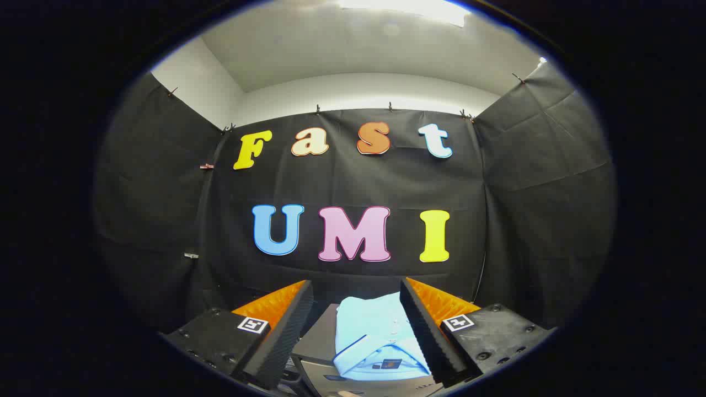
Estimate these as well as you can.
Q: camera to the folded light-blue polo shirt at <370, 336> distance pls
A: approx. 11.8 inches
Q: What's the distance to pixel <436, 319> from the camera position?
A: approx. 2.9 inches
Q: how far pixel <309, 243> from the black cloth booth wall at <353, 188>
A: approx. 15.2 inches
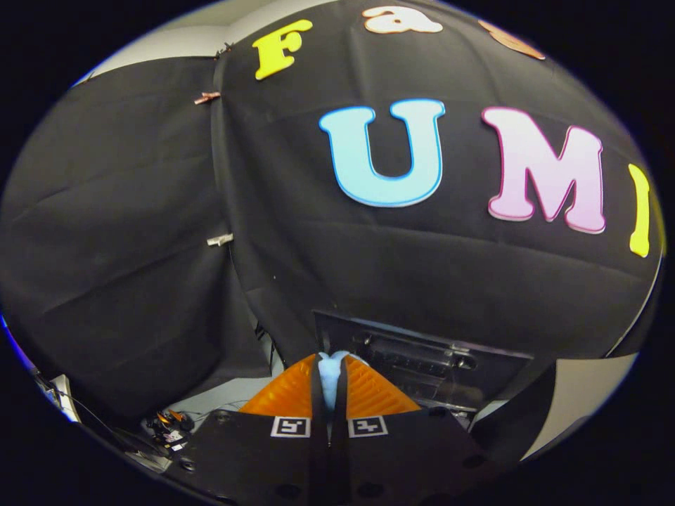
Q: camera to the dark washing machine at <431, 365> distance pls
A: approx. 11.0 inches
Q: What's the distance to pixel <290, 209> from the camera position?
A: approx. 28.6 inches
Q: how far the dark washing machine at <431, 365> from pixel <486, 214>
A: approx. 15.3 inches
